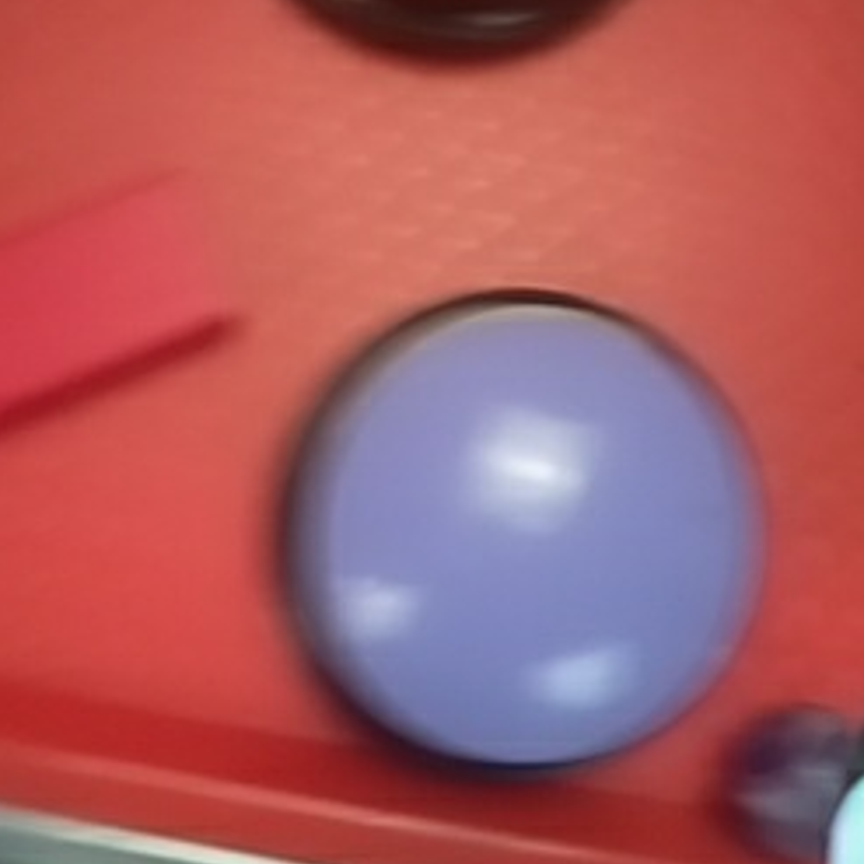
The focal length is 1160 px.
To pick up the purple button at column 526, row 519, how wide is it across in inches? Leave out the unit.

3.1

